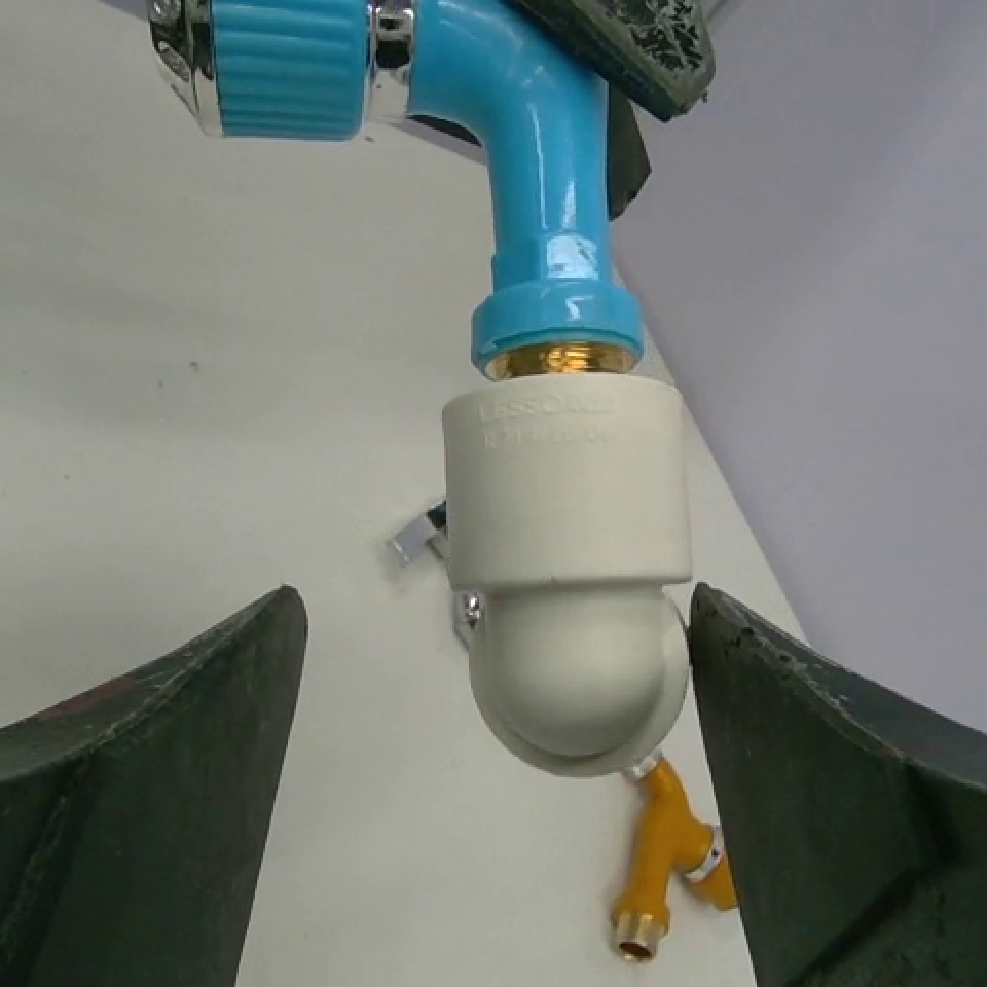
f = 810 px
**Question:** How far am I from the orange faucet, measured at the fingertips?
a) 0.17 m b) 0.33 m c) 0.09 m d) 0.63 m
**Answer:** b) 0.33 m

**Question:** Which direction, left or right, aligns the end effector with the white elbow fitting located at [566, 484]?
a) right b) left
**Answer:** a) right

